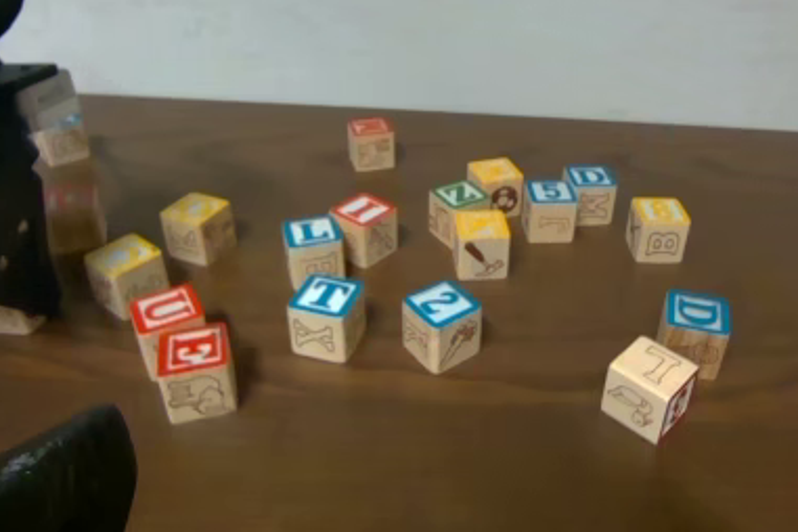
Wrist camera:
If something struck the red-lettered cube at pixel (168,313) on its left as seen in the photo, would the red-lettered cube at pixel (168,313) move toward the middle or the edge of the frame?
[A] the edge
[B] the middle
B
If a robot told to pick up whichever of the cow cube at pixel (327,308) or the red-lettered cube at pixel (168,313) is on the right grabbed the wrong one, which did it grab?
[A] the cow cube
[B] the red-lettered cube
B
